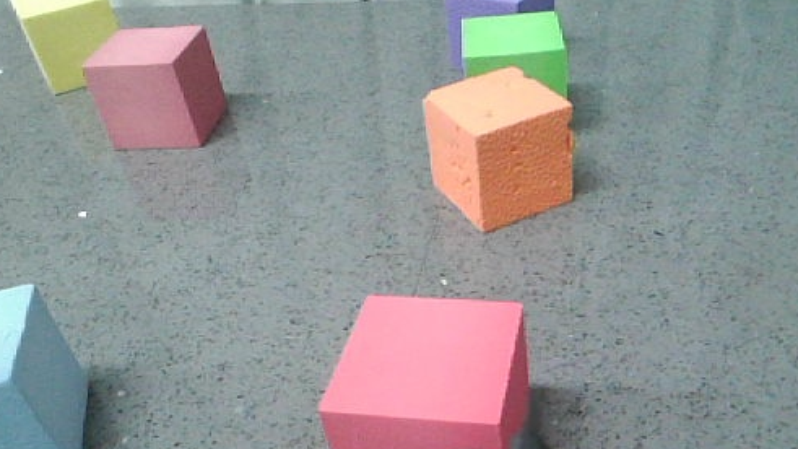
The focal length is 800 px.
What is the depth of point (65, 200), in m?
0.499
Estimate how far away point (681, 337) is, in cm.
36.8
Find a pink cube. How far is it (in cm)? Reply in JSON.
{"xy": [151, 78], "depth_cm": 50.9}
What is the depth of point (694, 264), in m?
0.408
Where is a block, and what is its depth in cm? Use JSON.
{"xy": [429, 379], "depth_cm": 27.4}
